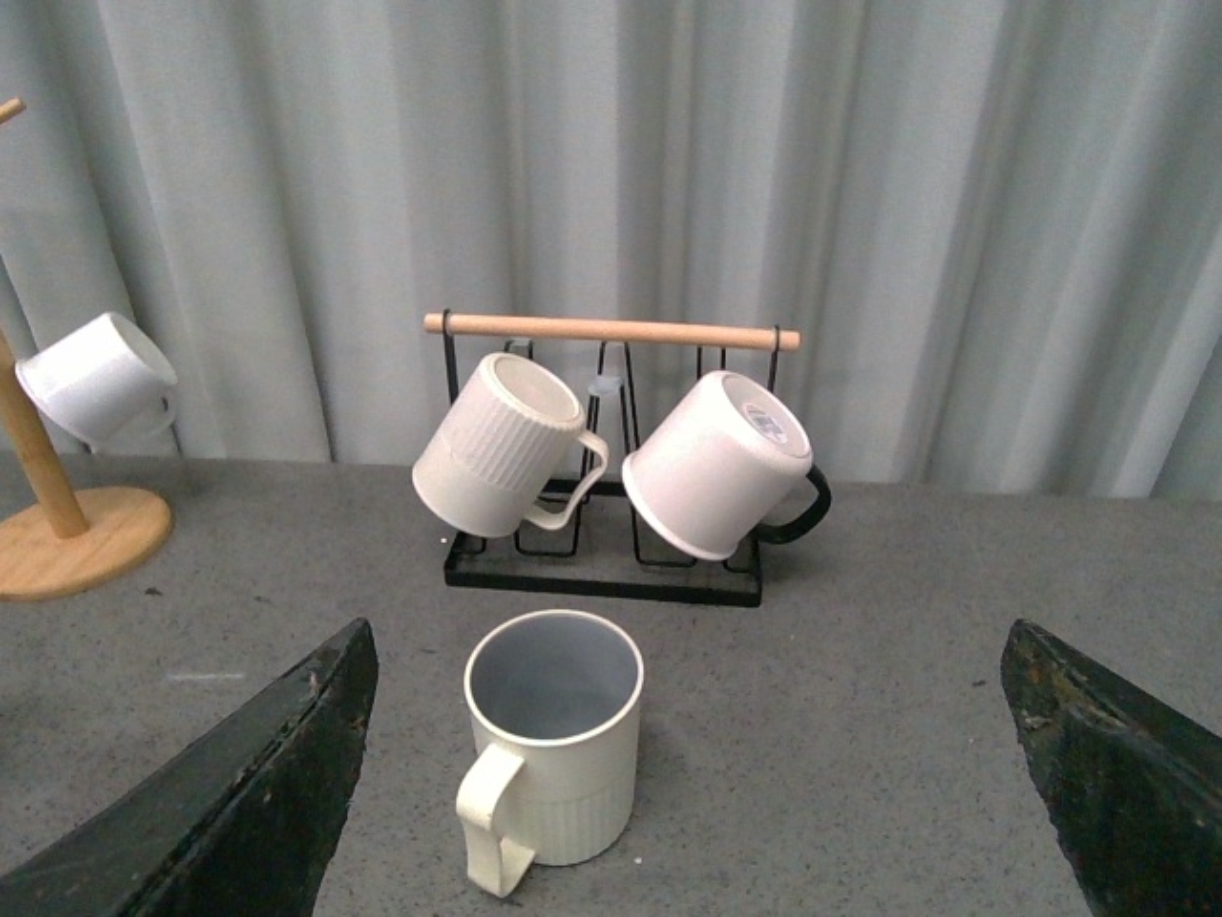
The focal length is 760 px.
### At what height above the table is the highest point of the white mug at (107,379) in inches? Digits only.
6.6

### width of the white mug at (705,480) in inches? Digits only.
4.5

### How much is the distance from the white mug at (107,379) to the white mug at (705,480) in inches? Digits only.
15.9

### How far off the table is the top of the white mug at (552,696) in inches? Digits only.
3.7

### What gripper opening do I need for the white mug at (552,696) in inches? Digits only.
2.8

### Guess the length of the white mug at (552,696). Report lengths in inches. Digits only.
4.7

